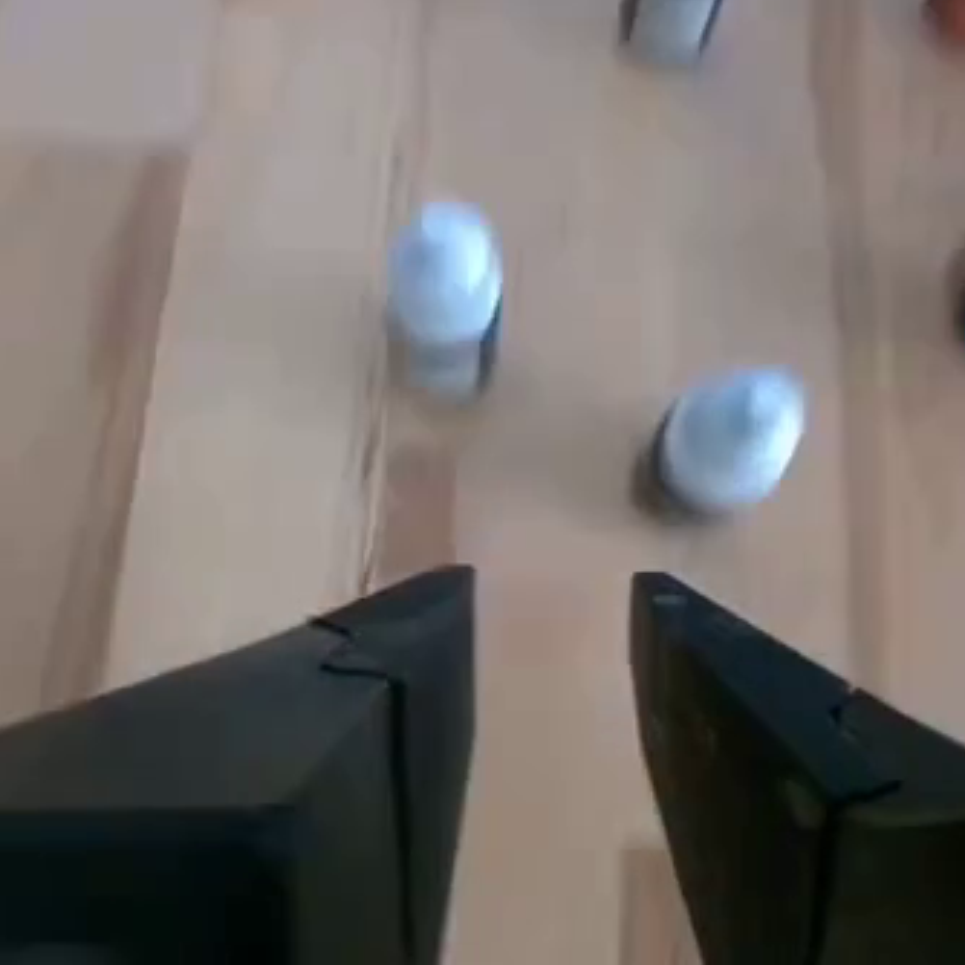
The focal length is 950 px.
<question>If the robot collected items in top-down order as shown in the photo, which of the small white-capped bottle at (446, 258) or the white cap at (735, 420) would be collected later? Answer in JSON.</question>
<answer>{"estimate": "the white cap"}</answer>
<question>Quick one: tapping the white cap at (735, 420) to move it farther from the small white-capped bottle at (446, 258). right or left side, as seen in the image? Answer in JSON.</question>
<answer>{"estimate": "left"}</answer>
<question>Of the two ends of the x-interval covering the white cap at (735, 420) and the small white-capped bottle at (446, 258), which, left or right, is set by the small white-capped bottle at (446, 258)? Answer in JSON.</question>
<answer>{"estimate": "left"}</answer>
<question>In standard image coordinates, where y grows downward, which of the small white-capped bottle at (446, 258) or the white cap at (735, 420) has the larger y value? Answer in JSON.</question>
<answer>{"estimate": "the white cap"}</answer>
